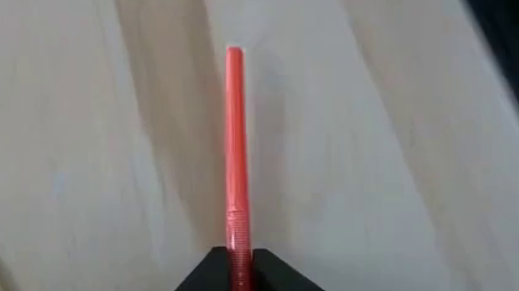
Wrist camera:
Tell me whether the red straw is above or below the gripper axis in the wrist view, and how far. Report lengths in cm.
Up by 1.0 cm
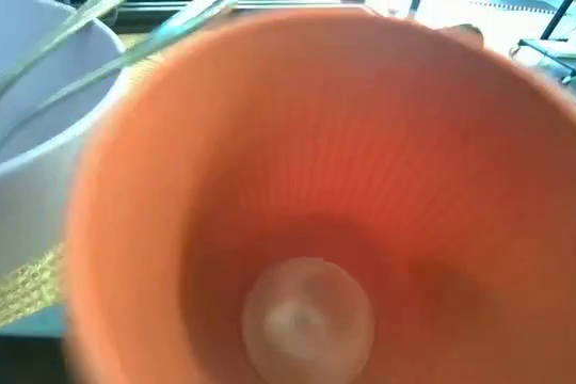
Tell me whether the bowl located at (8, 201) is above or below the gripper axis in the wrist view, and how far.
A) up by 2.1 cm B) down by 2.1 cm
A) up by 2.1 cm
